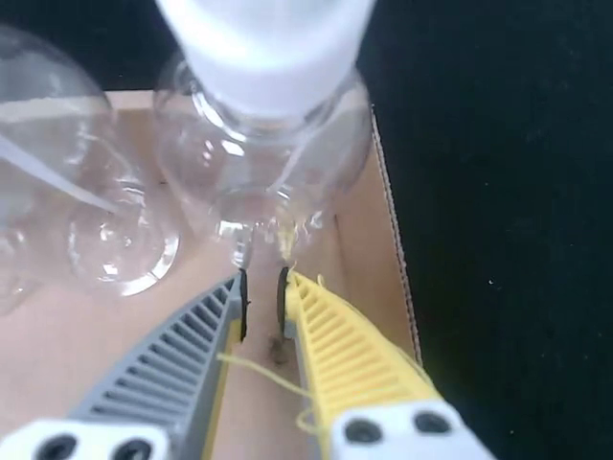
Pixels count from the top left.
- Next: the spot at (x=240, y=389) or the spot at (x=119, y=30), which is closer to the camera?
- The spot at (x=240, y=389).
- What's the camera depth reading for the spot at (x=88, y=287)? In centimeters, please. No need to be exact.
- About 16 centimetres.
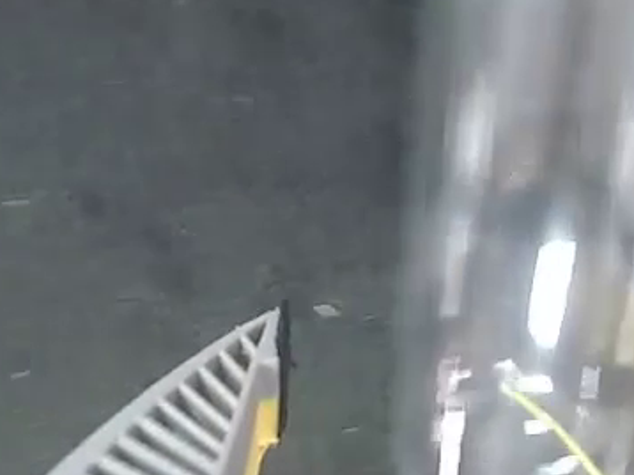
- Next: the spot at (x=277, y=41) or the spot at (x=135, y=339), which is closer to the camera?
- The spot at (x=277, y=41).
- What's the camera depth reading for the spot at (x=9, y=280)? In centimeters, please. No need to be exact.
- About 19 centimetres.
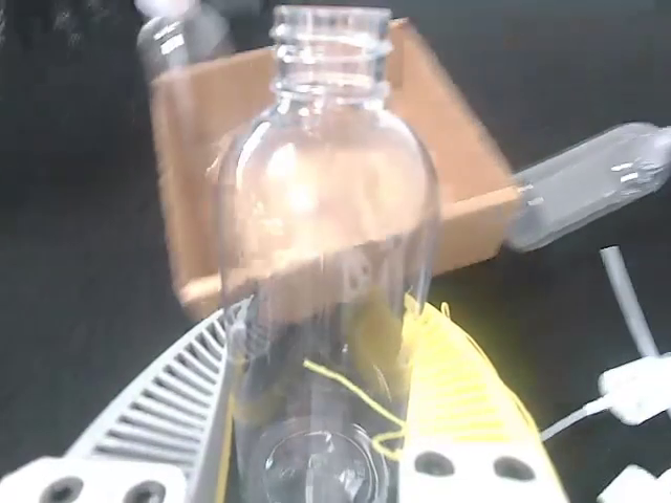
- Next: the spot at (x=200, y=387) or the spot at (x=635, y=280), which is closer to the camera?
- The spot at (x=200, y=387).
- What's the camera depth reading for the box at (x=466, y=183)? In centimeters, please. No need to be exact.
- About 28 centimetres.
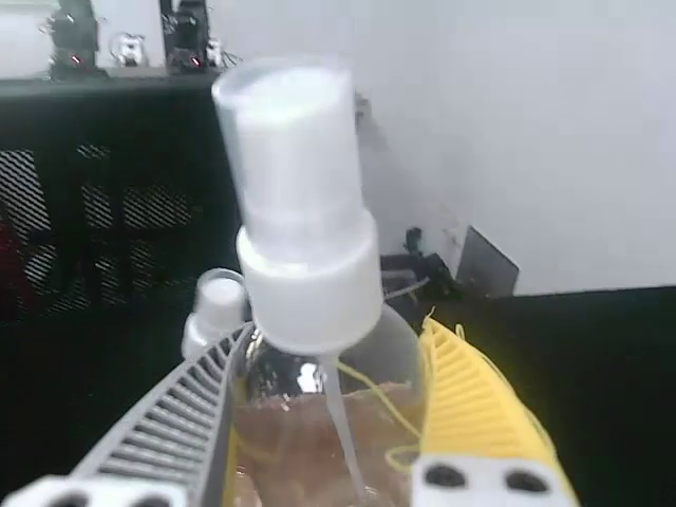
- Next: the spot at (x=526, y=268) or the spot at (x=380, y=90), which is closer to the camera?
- The spot at (x=526, y=268).
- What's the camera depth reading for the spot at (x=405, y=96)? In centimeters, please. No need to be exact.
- About 171 centimetres.
